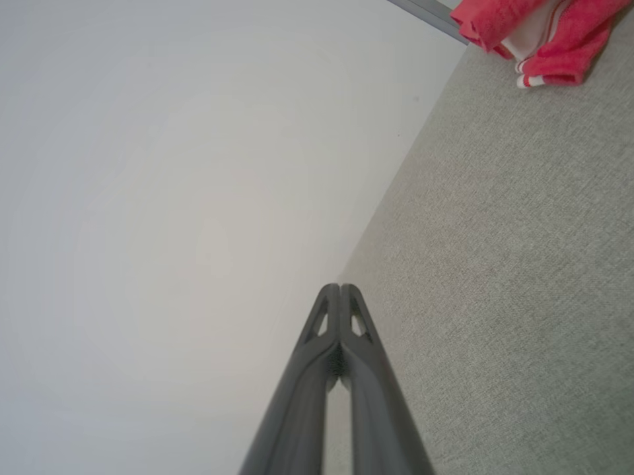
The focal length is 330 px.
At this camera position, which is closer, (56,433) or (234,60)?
(234,60)

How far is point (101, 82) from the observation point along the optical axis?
0.47m

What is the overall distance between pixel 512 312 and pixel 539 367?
3.0 cm

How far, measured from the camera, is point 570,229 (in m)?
0.15

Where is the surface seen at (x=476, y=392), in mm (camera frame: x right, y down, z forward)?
(87, 85, 173)

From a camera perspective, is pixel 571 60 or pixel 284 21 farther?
pixel 284 21

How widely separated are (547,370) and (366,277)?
0.22m

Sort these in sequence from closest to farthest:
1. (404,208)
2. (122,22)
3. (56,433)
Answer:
(404,208) < (122,22) < (56,433)

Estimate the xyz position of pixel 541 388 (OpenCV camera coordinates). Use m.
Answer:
(0.102, 0.069, 0.139)

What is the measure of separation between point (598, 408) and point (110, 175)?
634 mm

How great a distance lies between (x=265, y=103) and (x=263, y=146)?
68 millimetres

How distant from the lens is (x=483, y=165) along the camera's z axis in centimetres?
22.0

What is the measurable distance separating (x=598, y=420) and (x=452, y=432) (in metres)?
0.08

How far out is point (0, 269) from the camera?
0.59 meters

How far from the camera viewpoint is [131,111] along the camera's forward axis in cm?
50.1

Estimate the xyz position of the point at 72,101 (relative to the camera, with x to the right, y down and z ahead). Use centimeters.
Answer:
(-35.3, -19.7, 47.9)

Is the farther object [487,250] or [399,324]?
[399,324]

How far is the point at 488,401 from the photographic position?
0.16 metres

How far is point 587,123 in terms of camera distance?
153 mm

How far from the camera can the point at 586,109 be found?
0.512ft

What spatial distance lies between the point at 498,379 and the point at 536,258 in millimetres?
65

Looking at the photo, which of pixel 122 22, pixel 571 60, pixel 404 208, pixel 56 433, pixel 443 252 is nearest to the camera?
pixel 571 60

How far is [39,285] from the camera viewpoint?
2.019 ft
